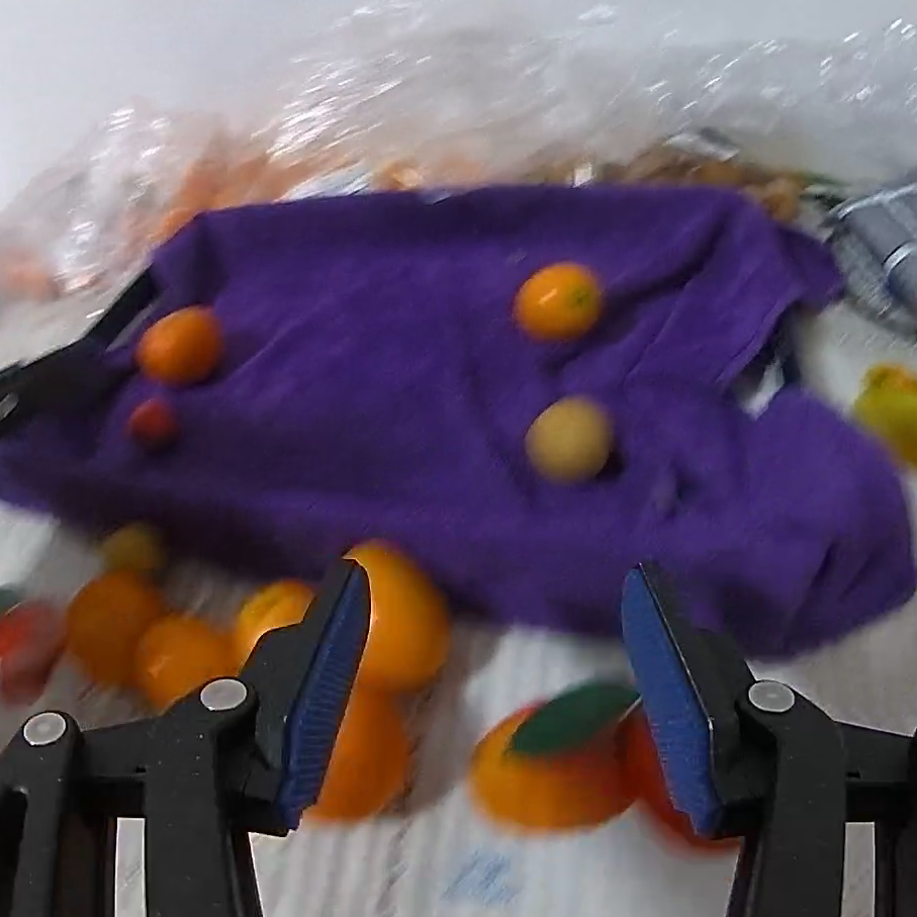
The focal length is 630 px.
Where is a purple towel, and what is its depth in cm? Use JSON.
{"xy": [377, 392], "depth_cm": 25.3}
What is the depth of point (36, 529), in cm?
22.9
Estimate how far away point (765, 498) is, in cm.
16.4
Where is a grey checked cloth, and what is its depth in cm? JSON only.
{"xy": [905, 242], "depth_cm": 23.6}
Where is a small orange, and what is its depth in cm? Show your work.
Pixel: (557, 301)
Edges: (514, 301), (603, 301)
Size in pixels = 603 - 514 = 89 px
Physical size: about 3.6 cm
Distance = focal length * physical size / size in pixels = 630 * 3.6 / 89 = 25.5 cm
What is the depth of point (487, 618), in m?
0.178
